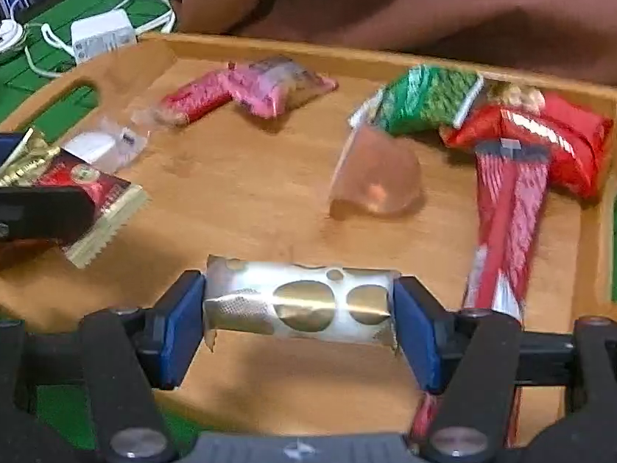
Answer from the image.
how far between the wooden bamboo tray at column 235, row 186 and the green packet at column 432, row 96
(in cm) 11.4 cm
Looking at the picture, what's the actual width of the green packet, in cm? 5.8 cm
